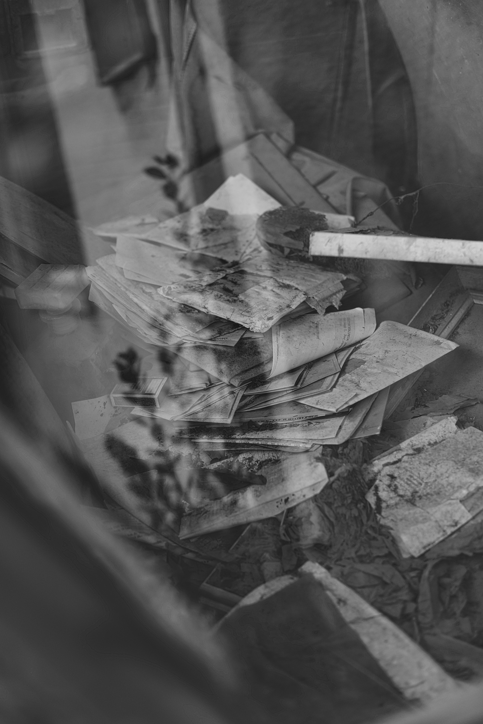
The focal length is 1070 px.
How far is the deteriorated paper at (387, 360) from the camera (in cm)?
108.2
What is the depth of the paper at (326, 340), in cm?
107.2
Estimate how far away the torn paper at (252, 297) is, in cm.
114.1
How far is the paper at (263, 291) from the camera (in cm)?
114.1
